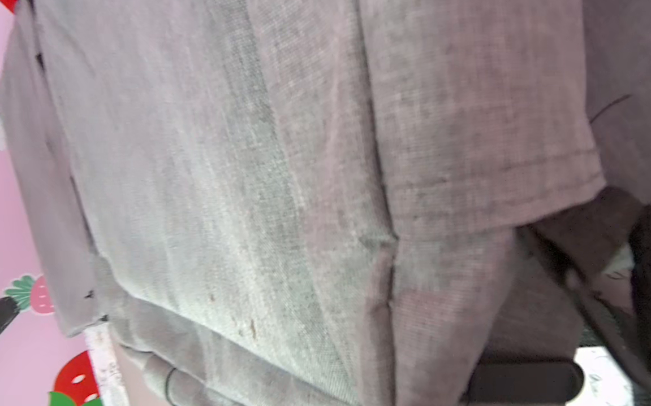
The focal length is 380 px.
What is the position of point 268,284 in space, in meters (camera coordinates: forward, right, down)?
(0.136, -0.018, 0.026)

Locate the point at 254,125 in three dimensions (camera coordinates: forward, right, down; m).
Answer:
(0.121, -0.020, -0.022)

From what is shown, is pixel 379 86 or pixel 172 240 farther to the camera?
pixel 172 240

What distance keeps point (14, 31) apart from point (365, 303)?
26.88 inches

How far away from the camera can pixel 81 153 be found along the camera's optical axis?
36.5cm

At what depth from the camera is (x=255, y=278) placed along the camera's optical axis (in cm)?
14.2

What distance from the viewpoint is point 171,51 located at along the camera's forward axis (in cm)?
15.7

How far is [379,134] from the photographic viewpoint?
78mm

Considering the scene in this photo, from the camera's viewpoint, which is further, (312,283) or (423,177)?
(312,283)

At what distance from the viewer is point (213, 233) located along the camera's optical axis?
16.2 centimetres

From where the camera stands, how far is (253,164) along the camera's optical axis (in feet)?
0.416

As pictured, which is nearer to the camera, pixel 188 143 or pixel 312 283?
pixel 312 283

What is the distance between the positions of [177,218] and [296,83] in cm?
11.7

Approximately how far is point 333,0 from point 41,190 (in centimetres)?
66.3

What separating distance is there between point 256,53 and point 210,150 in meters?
0.046

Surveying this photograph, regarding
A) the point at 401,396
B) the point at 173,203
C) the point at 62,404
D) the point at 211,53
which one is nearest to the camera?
the point at 401,396

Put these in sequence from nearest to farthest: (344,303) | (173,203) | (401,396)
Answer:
(401,396) → (344,303) → (173,203)

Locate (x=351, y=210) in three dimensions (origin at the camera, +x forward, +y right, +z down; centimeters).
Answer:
(8.7, 0.7, 0.2)

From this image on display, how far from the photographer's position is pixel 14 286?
74.8 centimetres

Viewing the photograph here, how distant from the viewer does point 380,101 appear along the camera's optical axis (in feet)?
0.247

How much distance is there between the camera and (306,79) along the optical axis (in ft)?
0.313

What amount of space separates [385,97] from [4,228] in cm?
88.3
